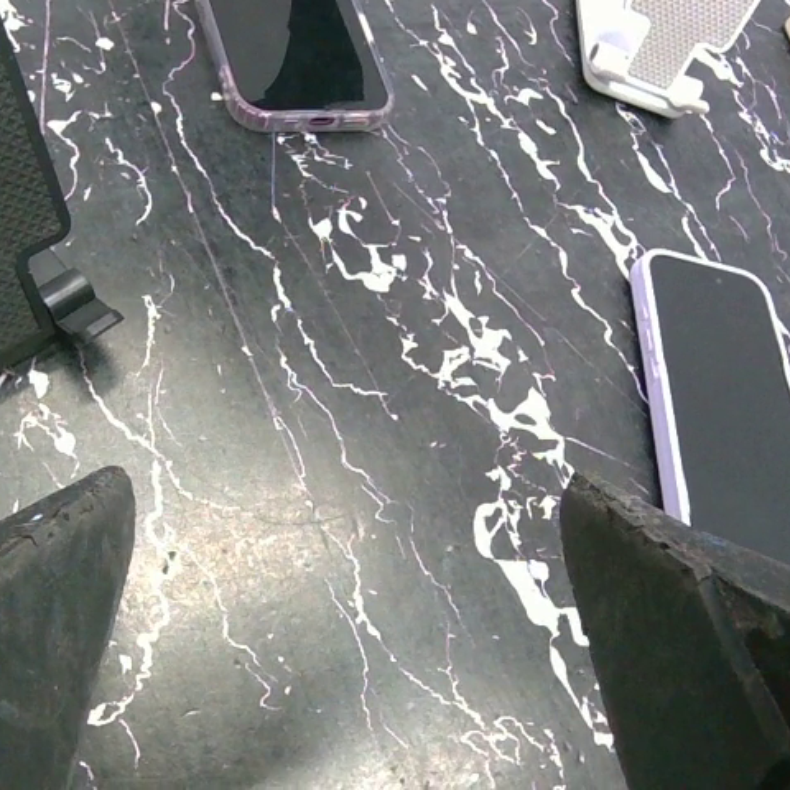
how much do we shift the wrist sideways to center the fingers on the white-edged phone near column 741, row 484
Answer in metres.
0.160 m to the right
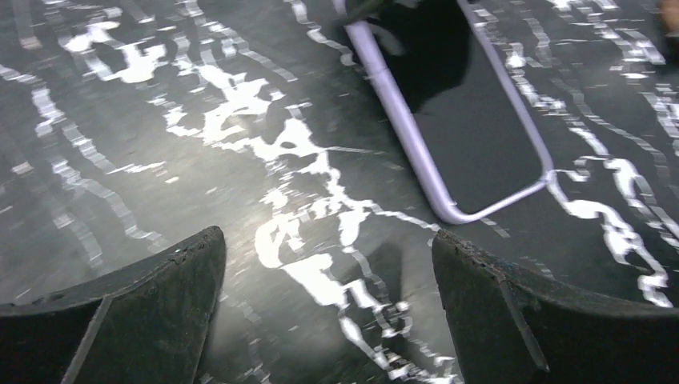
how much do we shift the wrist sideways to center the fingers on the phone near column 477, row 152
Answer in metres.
0.078 m to the right
